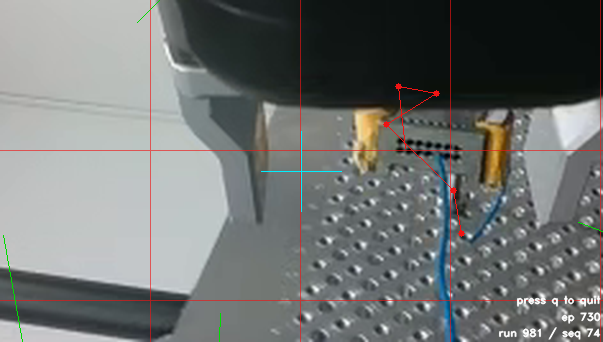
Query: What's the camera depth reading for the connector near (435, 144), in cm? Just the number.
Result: 33.5
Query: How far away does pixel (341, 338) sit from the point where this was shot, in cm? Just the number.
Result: 39.5
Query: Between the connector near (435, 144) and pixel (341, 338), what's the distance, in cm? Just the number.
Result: 12.0
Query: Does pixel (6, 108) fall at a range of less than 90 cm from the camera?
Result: No
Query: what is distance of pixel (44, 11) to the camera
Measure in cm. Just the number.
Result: 166.9
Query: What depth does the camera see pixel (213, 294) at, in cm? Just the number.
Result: 41.9
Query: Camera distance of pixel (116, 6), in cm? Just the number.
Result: 162.2
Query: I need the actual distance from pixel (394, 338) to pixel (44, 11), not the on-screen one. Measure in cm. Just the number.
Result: 146.7
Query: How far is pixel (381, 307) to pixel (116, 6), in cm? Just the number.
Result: 134.7
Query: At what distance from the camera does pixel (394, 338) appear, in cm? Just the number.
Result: 39.5
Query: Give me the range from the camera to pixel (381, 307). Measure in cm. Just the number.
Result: 41.2
